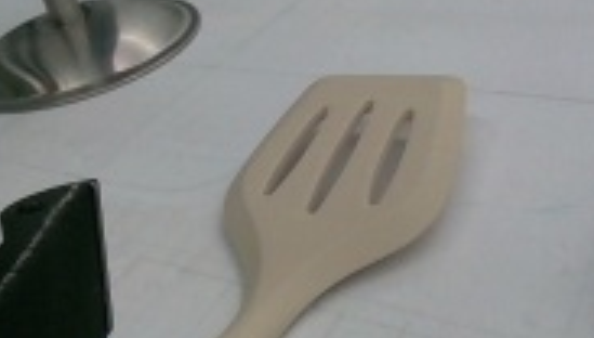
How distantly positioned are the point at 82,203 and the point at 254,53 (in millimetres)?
280

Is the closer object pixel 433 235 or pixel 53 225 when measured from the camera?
pixel 53 225

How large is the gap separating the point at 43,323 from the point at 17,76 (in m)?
0.34

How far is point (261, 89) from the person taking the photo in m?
0.33

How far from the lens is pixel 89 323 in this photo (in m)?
0.09

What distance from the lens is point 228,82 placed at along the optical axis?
34.5 centimetres

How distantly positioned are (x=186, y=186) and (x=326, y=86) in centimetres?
6.8

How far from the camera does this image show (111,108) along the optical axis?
34.5 centimetres

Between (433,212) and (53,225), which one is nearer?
(53,225)

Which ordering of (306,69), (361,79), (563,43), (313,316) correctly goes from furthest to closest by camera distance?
1. (306,69)
2. (563,43)
3. (361,79)
4. (313,316)

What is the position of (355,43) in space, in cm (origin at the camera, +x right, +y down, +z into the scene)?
(2.9, -6.2, 35.5)

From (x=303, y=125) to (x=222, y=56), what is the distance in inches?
4.83

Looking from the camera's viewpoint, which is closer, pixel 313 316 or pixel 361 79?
pixel 313 316

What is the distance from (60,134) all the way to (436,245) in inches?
7.73

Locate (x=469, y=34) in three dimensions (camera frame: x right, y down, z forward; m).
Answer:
(0.082, -0.064, 0.339)

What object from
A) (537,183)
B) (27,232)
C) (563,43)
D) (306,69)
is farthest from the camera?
(306,69)

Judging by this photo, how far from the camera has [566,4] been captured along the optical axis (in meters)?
0.35

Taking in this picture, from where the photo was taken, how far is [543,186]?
0.23m

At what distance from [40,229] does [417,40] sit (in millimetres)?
283

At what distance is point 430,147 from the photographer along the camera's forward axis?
23.3cm

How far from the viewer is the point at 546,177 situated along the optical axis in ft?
0.78

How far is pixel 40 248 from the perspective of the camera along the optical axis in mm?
81

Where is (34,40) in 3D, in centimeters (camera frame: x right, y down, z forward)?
(-15.4, -7.5, 41.3)
